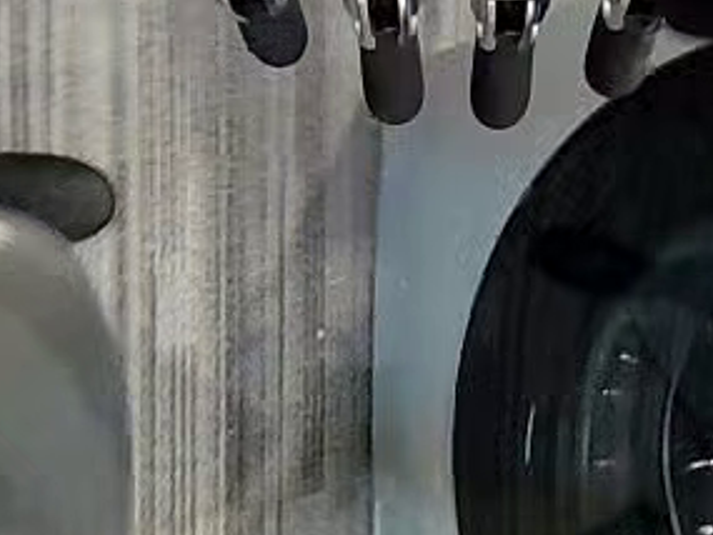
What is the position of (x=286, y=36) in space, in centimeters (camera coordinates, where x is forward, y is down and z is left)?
(17.1, -5.0, 1.5)

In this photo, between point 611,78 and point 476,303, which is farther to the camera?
point 476,303

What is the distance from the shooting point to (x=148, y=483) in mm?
656

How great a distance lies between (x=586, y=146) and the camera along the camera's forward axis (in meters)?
0.437

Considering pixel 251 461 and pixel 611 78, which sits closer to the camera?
pixel 611 78

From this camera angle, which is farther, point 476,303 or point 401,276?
point 401,276

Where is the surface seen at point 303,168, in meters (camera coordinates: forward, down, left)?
(0.668, -0.083, 0.042)

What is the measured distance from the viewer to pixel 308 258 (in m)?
0.682

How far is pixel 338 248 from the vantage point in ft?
2.264

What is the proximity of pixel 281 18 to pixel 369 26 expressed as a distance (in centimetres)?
1.8

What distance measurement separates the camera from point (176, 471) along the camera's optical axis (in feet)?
2.179

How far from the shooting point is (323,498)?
0.718m

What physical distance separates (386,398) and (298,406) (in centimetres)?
7.9

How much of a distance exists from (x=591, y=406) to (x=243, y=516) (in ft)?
1.185

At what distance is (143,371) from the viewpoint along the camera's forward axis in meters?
0.644

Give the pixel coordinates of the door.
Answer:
(706, 423)

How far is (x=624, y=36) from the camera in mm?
143

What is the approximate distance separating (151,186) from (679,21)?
0.582 m
